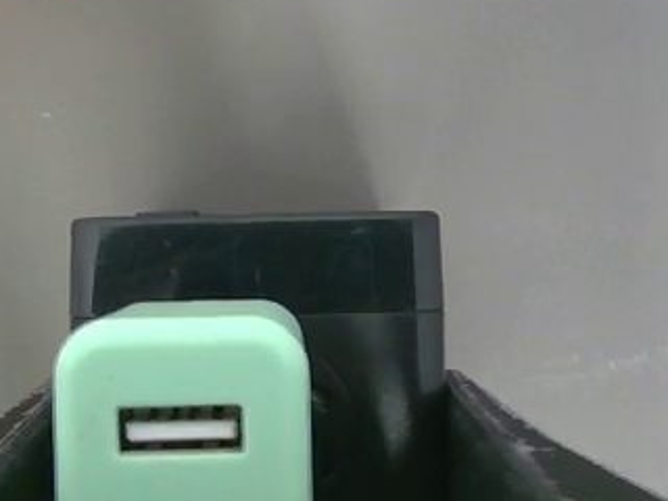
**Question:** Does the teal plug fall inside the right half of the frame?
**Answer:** no

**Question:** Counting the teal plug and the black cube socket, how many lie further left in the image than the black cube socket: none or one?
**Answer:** one

